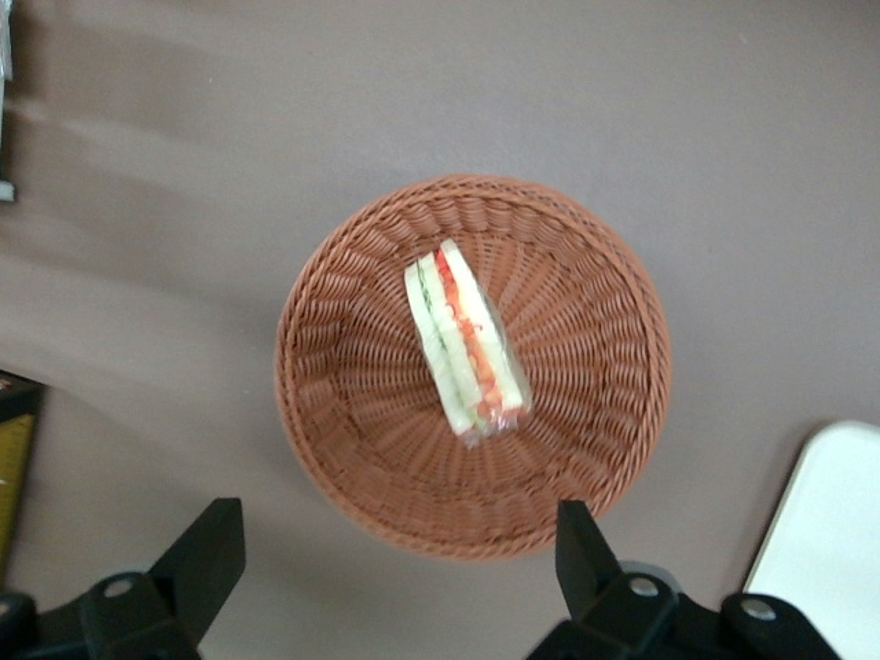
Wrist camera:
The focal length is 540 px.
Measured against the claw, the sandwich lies right.
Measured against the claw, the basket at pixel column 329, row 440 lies left.
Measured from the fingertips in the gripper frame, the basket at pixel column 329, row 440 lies 3.1 inches to the left, 2.9 inches down and 10.1 inches forward.
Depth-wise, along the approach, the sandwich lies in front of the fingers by 7.4 inches.
